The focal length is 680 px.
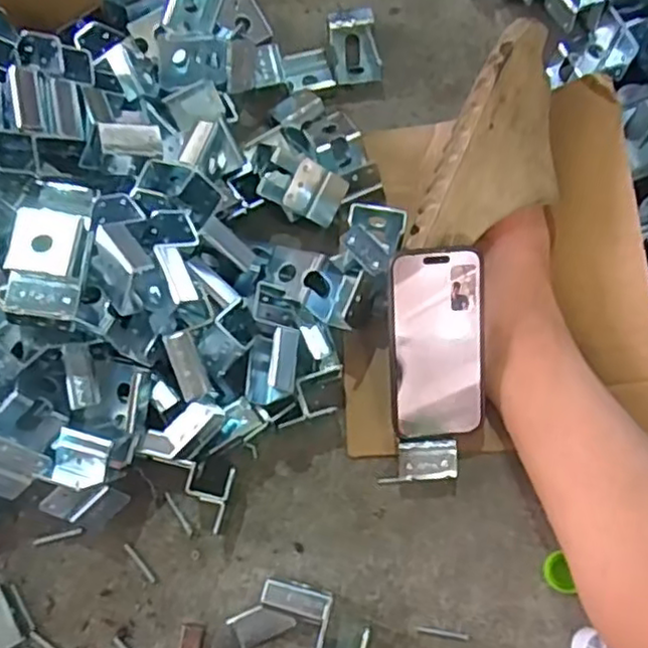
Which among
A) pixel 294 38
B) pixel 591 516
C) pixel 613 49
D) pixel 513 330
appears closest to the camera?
pixel 591 516

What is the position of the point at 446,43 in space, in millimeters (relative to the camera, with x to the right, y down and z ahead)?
(125, -287, 689)

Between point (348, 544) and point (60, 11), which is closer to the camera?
point (348, 544)

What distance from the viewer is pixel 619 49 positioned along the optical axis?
0.602 m

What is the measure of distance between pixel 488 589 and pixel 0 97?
534mm

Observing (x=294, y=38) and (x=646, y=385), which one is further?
(x=294, y=38)

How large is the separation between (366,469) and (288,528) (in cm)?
7.8

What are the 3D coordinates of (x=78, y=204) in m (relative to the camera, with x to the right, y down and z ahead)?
(-0.192, -0.094, 0.536)

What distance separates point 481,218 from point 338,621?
324 mm

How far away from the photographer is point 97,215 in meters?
0.507

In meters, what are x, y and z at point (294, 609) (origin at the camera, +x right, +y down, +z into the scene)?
(-0.021, 0.201, 0.482)

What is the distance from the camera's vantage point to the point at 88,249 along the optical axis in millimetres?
496

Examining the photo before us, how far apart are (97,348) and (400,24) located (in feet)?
1.467

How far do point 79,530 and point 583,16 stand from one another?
63.9 centimetres

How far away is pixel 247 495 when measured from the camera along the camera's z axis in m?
0.551

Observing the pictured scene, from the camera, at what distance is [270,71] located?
627 mm

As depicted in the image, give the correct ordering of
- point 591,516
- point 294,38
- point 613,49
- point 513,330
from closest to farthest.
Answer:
point 591,516, point 513,330, point 613,49, point 294,38

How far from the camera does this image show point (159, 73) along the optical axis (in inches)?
23.65

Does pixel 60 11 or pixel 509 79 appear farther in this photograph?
pixel 60 11

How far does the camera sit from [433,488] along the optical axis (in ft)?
1.799

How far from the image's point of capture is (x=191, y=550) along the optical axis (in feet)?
1.765

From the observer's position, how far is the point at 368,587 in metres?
0.528

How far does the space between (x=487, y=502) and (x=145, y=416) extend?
278mm
